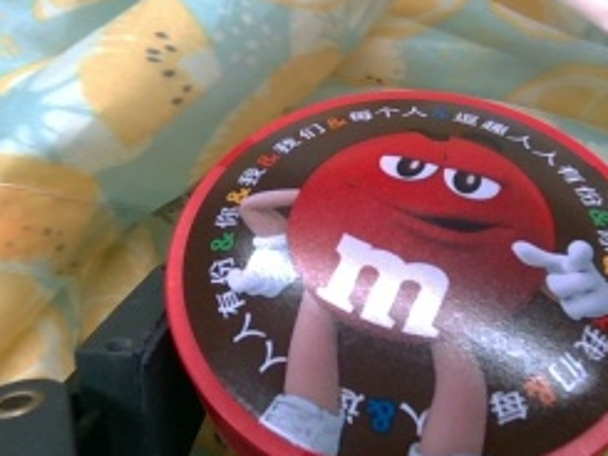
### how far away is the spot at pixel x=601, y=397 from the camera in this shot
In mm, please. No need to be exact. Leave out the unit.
58

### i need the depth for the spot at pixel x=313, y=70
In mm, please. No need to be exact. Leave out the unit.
116

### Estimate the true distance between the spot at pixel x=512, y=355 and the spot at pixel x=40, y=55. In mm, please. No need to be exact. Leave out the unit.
97

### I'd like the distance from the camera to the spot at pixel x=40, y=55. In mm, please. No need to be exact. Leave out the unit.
105

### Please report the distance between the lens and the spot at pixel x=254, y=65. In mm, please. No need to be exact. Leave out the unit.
105

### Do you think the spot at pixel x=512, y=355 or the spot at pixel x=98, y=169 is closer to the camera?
spot at pixel x=512, y=355

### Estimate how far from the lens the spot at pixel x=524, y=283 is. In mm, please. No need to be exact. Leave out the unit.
67

